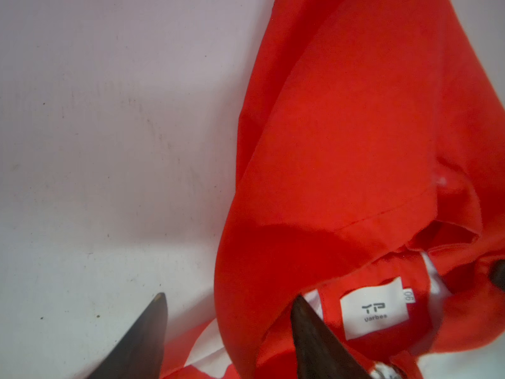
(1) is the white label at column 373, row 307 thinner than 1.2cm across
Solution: No
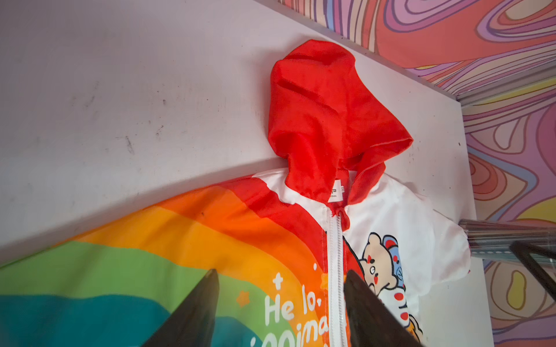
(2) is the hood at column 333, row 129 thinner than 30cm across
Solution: Yes
